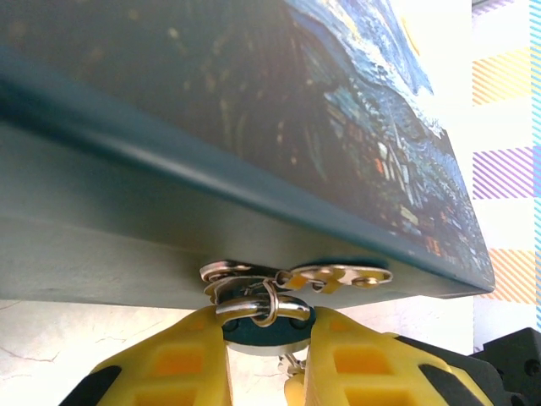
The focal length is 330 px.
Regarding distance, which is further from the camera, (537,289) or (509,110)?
(509,110)

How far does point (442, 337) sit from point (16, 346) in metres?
0.448

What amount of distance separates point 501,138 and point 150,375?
0.706 m

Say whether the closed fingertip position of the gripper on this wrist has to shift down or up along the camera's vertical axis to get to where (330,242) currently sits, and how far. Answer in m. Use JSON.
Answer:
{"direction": "up", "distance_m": 0.028}

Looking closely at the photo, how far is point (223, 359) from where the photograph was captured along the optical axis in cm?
6.5

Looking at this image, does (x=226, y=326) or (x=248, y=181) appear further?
(x=226, y=326)

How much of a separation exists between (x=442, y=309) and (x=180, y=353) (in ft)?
1.420

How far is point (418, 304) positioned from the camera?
35.4 cm

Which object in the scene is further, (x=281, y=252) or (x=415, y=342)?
(x=415, y=342)

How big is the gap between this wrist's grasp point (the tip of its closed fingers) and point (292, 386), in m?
0.038

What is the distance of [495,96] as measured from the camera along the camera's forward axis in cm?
60.1

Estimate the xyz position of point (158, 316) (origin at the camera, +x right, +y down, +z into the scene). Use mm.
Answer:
(-45, 47, 138)

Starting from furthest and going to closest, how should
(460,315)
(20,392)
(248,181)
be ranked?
(460,315) → (20,392) → (248,181)

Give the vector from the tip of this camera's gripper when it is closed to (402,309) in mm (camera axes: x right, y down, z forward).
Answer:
(133, 68, 230)

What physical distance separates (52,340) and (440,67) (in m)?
0.502

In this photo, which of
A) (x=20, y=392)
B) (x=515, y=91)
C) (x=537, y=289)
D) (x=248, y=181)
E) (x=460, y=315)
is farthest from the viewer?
(x=515, y=91)

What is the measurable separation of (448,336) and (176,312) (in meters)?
0.419

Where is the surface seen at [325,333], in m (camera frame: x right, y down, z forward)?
(0.014, 0.030, 0.076)

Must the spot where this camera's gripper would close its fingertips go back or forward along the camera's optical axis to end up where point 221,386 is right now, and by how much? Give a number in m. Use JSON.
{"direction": "back", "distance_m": 0.036}

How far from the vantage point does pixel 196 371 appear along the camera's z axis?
64 millimetres

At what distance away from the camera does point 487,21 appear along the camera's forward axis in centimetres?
62.1

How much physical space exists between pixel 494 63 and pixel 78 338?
75.9cm

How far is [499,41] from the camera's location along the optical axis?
1.986 ft

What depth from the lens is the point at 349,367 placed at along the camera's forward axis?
0.231 ft

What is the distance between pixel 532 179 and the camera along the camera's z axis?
21.80 inches

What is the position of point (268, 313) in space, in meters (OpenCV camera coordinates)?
(0.001, 0.026, 0.078)

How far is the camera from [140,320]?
13.3cm
